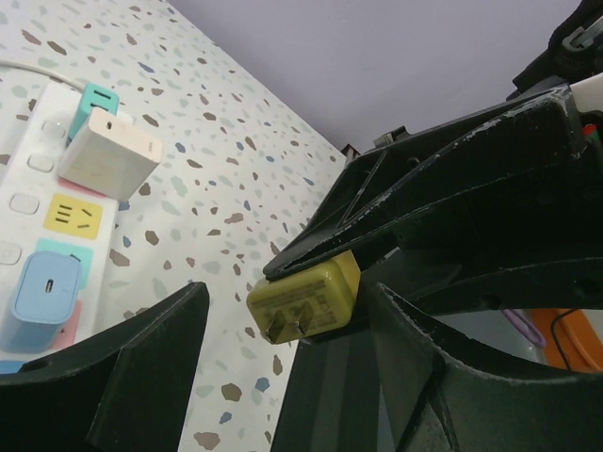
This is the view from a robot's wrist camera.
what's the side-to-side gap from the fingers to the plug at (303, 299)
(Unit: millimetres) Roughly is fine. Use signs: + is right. 7
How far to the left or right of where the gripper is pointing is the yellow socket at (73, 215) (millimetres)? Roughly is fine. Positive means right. -166
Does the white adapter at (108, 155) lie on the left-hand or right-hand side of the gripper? left
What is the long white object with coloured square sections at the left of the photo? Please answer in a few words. A power strip.
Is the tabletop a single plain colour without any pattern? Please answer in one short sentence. No, the tabletop has a speckled pattern.
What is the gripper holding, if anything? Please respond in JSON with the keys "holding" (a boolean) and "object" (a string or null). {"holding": true, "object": "yellow-green plug adapter"}
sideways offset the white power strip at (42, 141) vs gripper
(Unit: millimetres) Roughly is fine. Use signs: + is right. -202
